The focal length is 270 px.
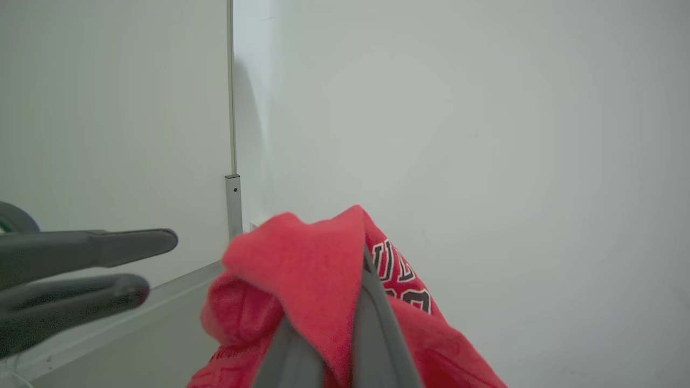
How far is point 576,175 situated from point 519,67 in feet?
0.53

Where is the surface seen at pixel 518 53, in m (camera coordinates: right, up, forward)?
(0.231, 0.212, 0.333)

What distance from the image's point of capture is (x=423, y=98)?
0.42 meters

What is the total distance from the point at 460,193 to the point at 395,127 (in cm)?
15.7

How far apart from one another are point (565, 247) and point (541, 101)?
0.661ft

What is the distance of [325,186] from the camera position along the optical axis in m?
0.57

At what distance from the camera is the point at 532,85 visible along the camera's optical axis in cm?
33.4

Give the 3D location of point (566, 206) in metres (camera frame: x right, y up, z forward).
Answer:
(0.303, 0.010, 0.344)

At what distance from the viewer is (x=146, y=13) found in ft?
1.28

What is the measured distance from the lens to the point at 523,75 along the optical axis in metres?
0.34

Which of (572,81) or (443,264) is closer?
(572,81)

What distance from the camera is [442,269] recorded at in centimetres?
46.3

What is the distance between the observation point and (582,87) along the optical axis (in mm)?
306

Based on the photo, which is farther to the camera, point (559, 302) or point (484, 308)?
point (484, 308)

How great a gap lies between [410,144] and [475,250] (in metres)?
0.21

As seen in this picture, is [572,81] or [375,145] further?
[375,145]

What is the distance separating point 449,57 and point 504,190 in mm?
213

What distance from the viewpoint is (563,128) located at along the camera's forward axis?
0.33 meters

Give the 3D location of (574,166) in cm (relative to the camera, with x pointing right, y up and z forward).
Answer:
(30.1, 6.2, 32.9)

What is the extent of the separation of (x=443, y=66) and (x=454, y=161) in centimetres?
14.5

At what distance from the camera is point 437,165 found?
43.0cm
